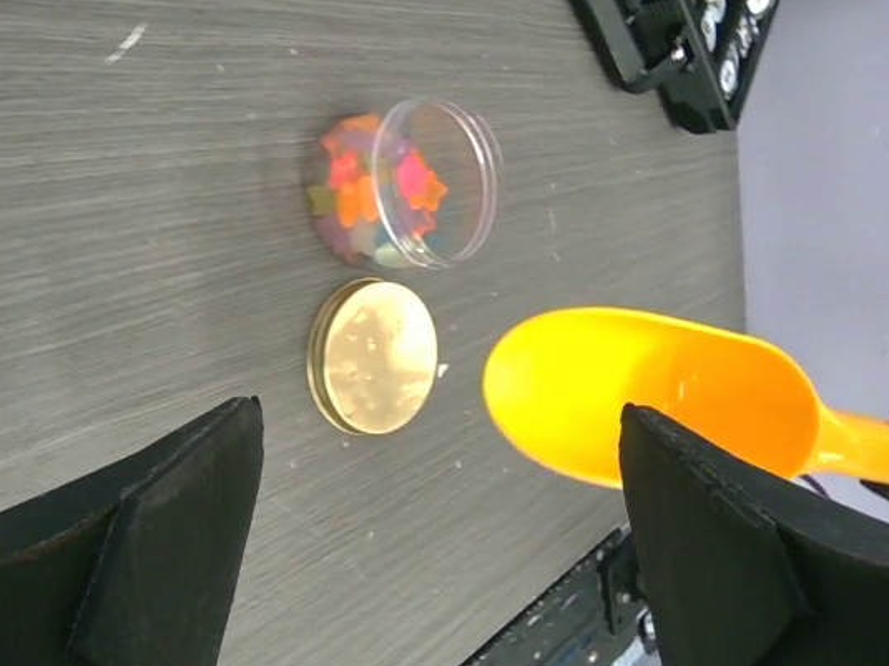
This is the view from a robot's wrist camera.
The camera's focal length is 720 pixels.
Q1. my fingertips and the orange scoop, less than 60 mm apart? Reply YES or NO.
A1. NO

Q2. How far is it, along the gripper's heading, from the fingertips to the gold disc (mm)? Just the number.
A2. 159

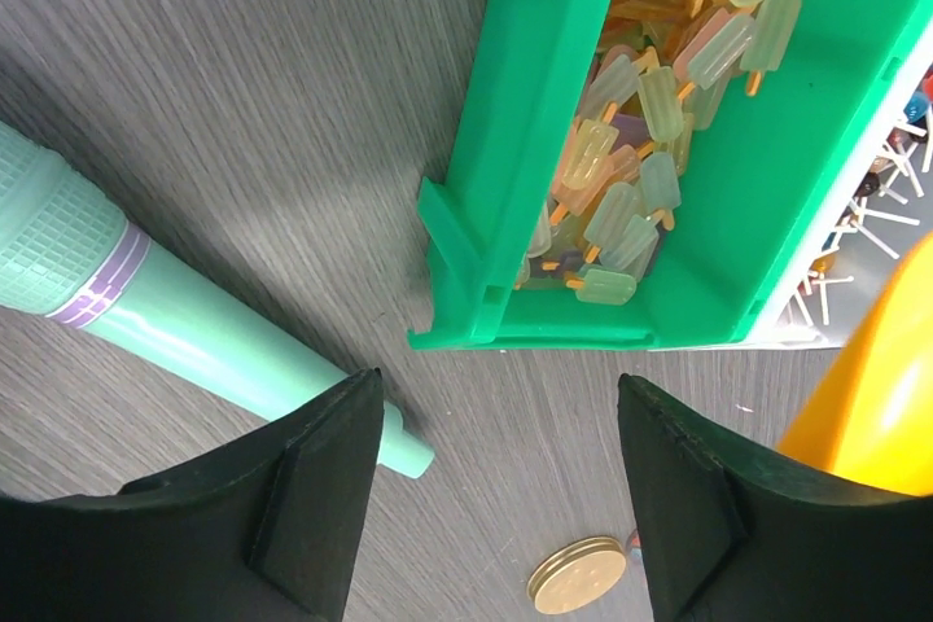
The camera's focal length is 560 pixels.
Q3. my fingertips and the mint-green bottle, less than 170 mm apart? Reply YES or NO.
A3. YES

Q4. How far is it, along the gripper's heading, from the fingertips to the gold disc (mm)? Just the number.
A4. 44

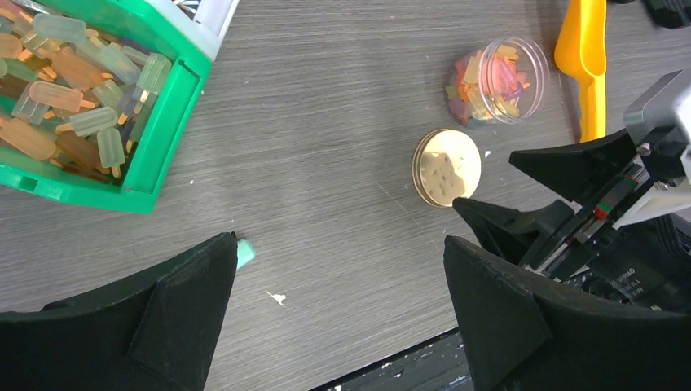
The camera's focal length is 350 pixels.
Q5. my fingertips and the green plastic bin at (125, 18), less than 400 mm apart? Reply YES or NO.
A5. YES

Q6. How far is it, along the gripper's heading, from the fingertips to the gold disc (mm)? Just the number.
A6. 185

